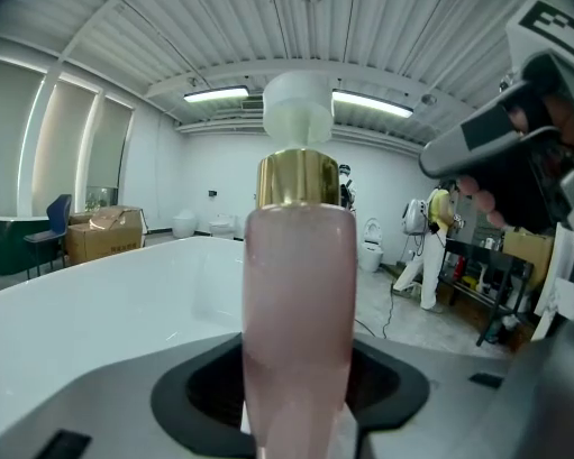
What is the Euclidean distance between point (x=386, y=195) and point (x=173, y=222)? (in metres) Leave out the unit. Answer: 4.83
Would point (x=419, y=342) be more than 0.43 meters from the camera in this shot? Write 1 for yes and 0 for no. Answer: 1
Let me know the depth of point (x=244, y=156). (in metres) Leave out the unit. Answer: 3.86
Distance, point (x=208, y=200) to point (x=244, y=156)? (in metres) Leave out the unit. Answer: 1.40
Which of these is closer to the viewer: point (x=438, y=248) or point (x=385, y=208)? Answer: point (x=438, y=248)
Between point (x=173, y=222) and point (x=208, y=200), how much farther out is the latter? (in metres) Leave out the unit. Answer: 0.57
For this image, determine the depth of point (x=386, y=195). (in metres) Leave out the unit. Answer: 3.43
